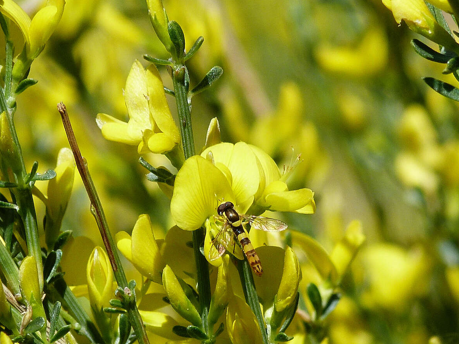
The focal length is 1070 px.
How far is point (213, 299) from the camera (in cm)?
13.0
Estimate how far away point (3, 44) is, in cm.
13.6
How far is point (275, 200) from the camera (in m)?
0.129
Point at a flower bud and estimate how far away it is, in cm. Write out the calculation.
Pixel: (58, 194)
Edges: (48, 245), (67, 147)
Size in the image = √((67 − 48)² + (245 − 147)²) = 100 px
Physical size ≈ 1.3 cm
Distance = focal length × physical size ÷ size in the image = 1070 × 1.3 ÷ 100 = 13.9 cm
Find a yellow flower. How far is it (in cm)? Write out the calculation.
Pixel: (232, 185)
Edges: (173, 187), (310, 190)
Size in the image = √((310 − 173)² + (190 − 187)²) = 137 px
Physical size ≈ 1.7 cm
Distance = focal length × physical size ÷ size in the image = 1070 × 1.7 ÷ 137 = 13.3 cm
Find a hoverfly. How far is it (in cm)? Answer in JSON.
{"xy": [239, 234], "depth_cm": 12.8}
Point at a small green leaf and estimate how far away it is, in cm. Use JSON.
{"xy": [454, 93], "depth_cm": 12.5}
